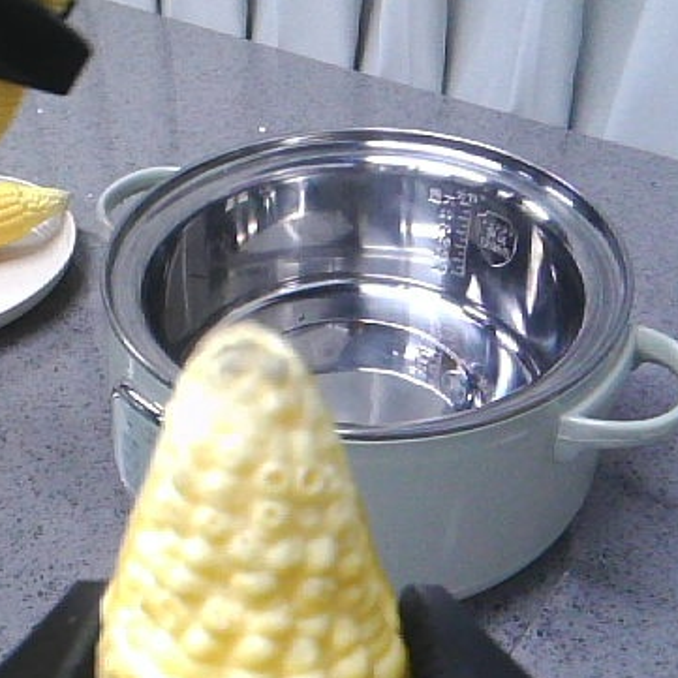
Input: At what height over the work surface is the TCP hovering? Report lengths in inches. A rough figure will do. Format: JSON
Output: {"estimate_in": 11}
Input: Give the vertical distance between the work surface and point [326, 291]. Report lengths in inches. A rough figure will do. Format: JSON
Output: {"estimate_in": 2}
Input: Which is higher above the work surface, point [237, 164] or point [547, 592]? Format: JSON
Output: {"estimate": "point [237, 164]"}
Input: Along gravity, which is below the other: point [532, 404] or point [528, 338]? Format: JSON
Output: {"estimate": "point [528, 338]"}
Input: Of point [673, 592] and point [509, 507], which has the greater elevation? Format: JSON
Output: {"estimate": "point [509, 507]"}
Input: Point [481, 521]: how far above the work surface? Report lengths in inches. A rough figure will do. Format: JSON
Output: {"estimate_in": 3}
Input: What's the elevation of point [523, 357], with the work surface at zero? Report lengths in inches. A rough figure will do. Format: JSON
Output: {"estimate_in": 3}
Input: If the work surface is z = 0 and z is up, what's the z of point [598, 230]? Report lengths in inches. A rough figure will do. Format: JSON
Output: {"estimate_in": 5}
